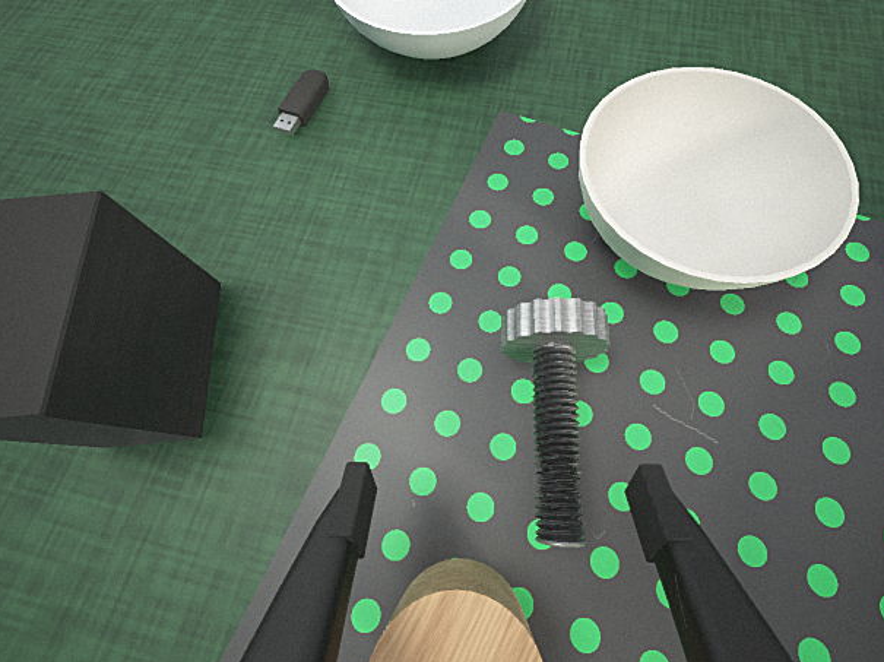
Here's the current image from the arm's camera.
<question>Would the tool's pointing direction hit within 1 centimetre of the bolt at (555, 399)? True or false?</question>
<answer>False</answer>
<question>Please report the distance between the fingertips and the bowl at (715, 179). In centimetres, please. Reply in plain English.</question>
<answer>It's 22.0 centimetres.</answer>
<question>By how much, and which way, is the USB stick at (301, 101) off to the side of the gripper, in centimetres? Reply in plain English.</question>
<answer>Something like 11.9 centimetres to the left.</answer>
<question>you're the gripper. is the box at (97, 326) less than 10 centimetres from your fingertips? True or false?</question>
<answer>False</answer>
<question>In this picture, the cylinder at (456, 642) is left of the gripper or right? Reply in plain English.</question>
<answer>Left.</answer>
<question>my fingertips and the spot at (265, 459), less than 27 centimetres apart? True or false?</question>
<answer>True</answer>
<question>The spot at (760, 523), left of the hand or right of it? Reply in plain English.</question>
<answer>Right, I think.</answer>
